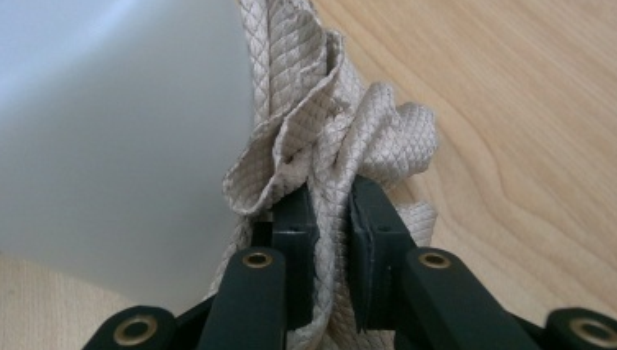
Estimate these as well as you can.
Tell me how far into the scene the bunched beige quilted cloth at (332, 124) sits, measured from the camera. (Unit: centimeters)
9.8 cm

Camera-to-spot at (2, 290) range (centimeters)?
15.8 cm

What is the depth value of the spot at (475, 7) (centimeters)?
21.2 cm

Not the pixel distance, the real one: how far is the bunched beige quilted cloth at (332, 124) from the spot at (475, 7) (centimeters)?
16.8 cm

Between the spot at (302, 84) and the spot at (601, 276), which is further from where the shot was taken?
the spot at (601, 276)

Could you estimate how far the spot at (314, 58) is from the camera (centimeters)?
8.8 cm

For this image, determine the depth of the spot at (388, 278). (Unit: centimeters)
7.4 cm

